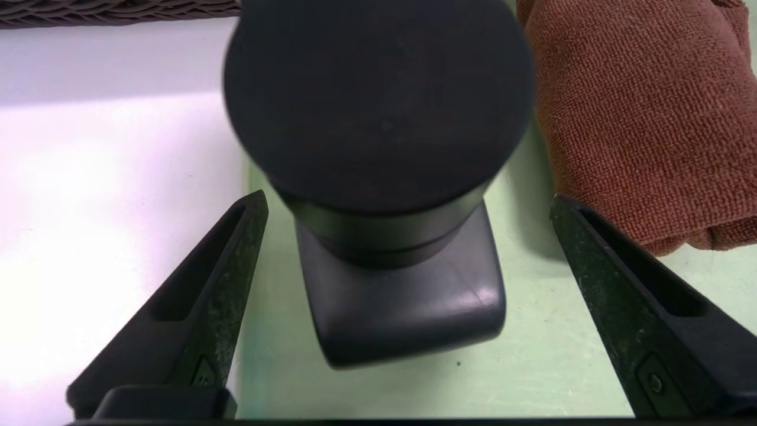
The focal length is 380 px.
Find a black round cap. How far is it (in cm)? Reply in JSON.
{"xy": [379, 86], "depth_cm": 3.7}
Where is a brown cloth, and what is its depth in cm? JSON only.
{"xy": [647, 84], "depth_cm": 12.8}
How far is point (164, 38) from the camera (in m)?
0.208
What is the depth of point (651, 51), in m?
0.129
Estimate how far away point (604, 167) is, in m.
0.135
